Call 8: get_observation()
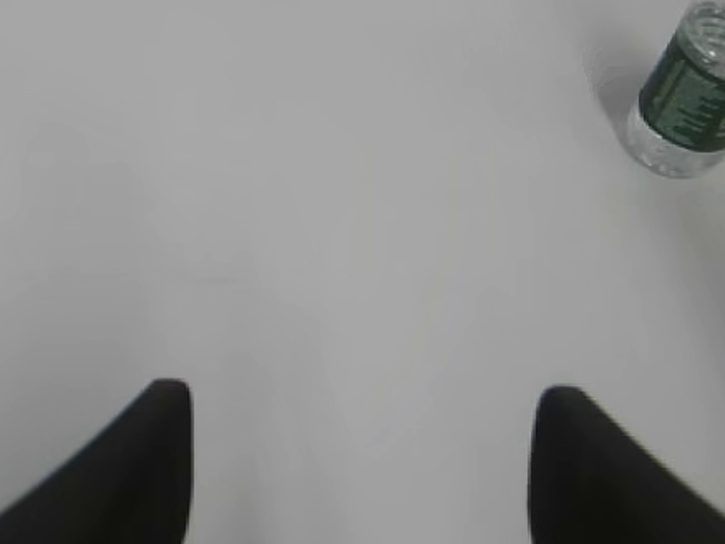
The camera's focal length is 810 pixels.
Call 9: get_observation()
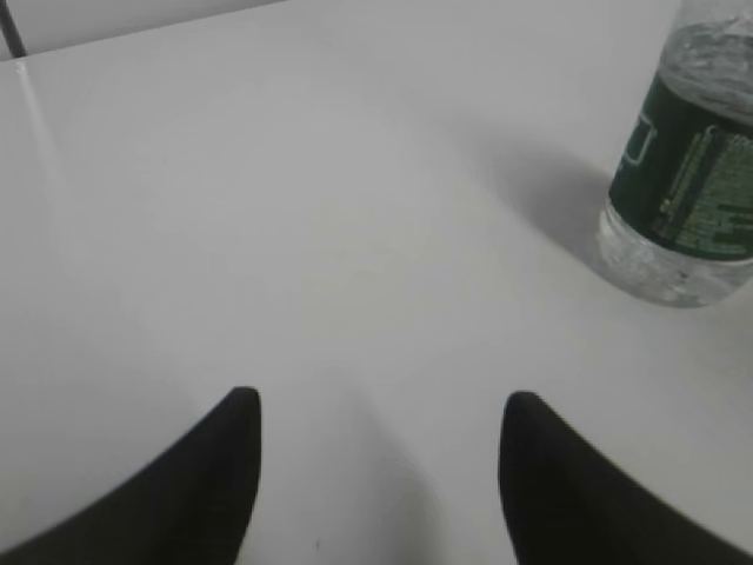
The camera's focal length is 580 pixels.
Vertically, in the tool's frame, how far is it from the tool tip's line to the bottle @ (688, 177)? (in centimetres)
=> 3.1 up
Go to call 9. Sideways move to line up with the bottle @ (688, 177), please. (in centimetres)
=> 9.7 to the right
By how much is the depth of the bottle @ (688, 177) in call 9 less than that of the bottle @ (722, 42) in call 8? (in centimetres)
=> 23.1
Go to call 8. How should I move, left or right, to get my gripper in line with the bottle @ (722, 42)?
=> right
